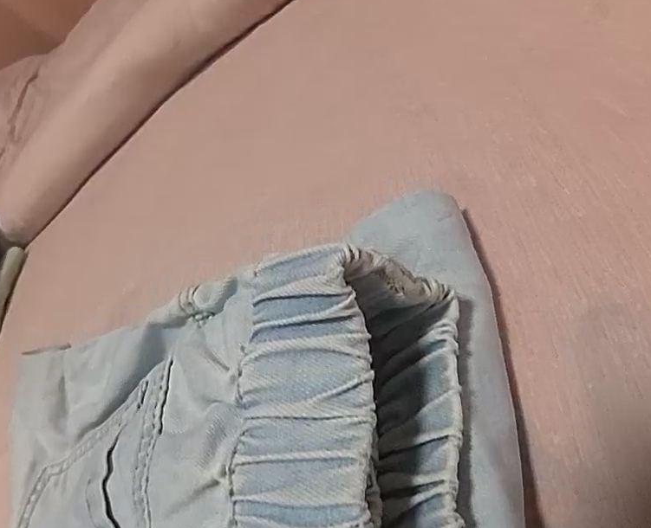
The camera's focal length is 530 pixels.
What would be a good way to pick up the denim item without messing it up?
Support it from underneath, keeping its layers together.
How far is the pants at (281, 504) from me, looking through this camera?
0.091 m.
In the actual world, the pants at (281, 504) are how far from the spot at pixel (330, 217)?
0.129 m.
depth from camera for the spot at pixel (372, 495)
0.089 m.
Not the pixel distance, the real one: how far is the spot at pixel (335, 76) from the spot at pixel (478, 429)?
0.229 m.
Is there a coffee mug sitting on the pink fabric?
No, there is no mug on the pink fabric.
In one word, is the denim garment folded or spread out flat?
Folded
